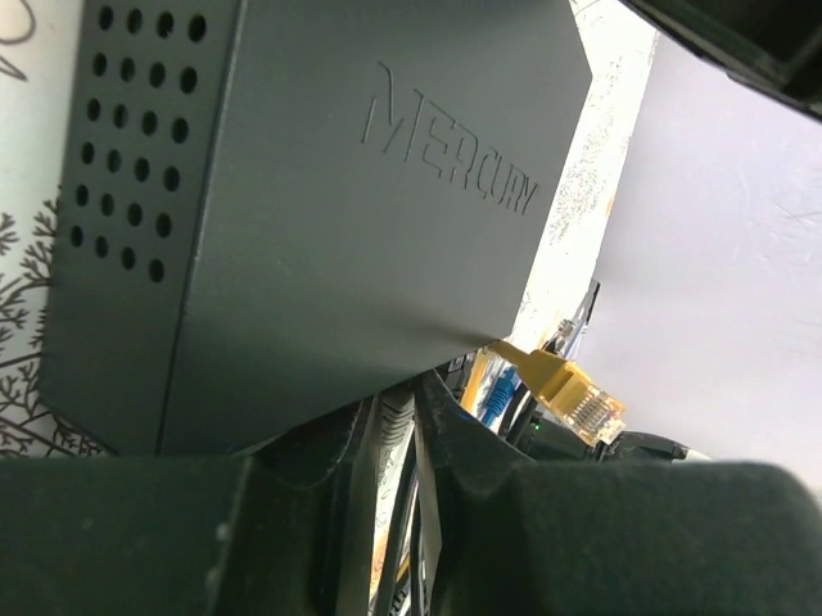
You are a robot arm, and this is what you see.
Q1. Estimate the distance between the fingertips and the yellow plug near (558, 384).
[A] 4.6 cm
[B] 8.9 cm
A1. [A]

